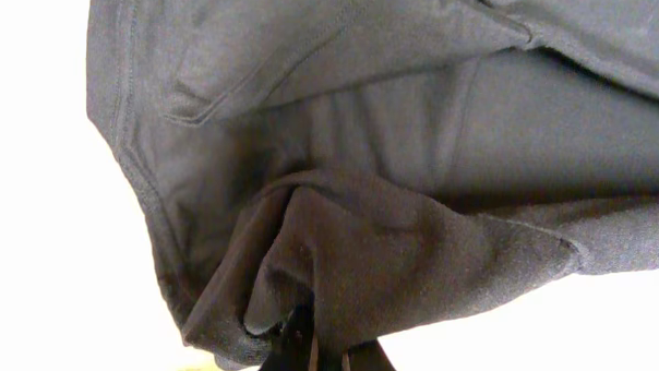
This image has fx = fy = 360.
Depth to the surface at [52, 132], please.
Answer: 21.9 centimeters, roughly.
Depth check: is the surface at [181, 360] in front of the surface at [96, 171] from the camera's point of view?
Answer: No
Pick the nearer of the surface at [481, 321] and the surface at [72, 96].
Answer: That's the surface at [72, 96].
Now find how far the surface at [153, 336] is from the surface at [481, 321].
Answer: Roughly 24.5 centimeters in a straight line.
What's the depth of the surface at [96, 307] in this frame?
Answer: 25.9 centimeters or so.
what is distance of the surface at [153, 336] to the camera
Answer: That's 26.6 centimeters.
